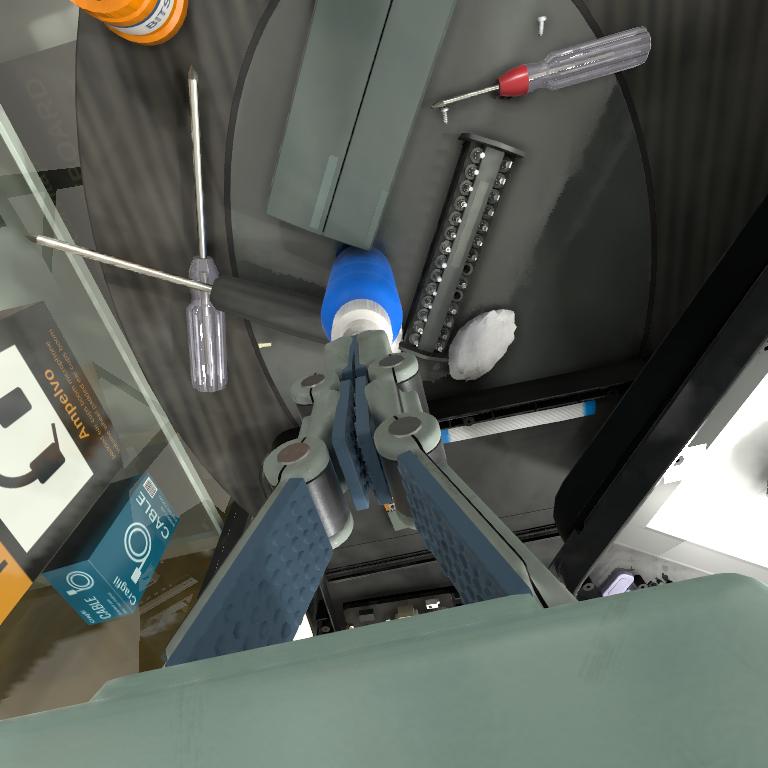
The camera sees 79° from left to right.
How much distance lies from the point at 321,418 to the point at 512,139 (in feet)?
0.827

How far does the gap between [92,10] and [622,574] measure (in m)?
0.409

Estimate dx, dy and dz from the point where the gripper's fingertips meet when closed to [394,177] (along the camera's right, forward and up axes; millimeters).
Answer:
(14, 99, 119)

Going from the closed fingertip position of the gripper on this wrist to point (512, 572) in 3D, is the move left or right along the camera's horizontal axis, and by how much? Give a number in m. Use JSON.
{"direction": "right", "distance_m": 0.027}

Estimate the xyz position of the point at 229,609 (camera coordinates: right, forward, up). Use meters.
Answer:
(-0.026, 0.078, -0.038)

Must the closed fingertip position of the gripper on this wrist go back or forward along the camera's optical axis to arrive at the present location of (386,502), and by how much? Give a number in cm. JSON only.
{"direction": "back", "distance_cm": 4.6}

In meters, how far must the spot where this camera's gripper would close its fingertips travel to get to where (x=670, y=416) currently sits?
0.171

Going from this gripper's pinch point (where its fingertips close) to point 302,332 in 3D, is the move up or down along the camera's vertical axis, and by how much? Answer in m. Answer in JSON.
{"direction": "up", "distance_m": 0.033}

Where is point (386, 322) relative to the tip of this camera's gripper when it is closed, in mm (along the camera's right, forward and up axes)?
(9, 36, 26)

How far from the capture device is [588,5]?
0.867 ft

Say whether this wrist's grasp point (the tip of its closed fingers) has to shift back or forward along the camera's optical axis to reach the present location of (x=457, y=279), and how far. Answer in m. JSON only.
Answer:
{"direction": "forward", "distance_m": 0.143}

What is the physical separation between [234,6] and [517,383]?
303mm

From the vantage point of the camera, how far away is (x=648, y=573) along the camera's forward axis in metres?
0.288

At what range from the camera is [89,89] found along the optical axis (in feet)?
0.889

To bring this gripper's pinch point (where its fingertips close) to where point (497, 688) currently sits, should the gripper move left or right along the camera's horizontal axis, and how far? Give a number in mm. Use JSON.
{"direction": "right", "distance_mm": 17}

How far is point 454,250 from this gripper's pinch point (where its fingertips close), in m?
0.169

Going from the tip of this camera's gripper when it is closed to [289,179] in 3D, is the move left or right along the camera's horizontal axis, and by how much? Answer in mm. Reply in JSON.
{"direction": "left", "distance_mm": 46}

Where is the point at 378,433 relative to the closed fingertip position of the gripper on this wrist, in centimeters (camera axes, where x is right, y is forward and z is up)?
(0.6, -5.9, -1.3)

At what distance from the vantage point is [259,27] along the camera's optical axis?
262 mm

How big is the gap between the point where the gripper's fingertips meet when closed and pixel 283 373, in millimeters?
198
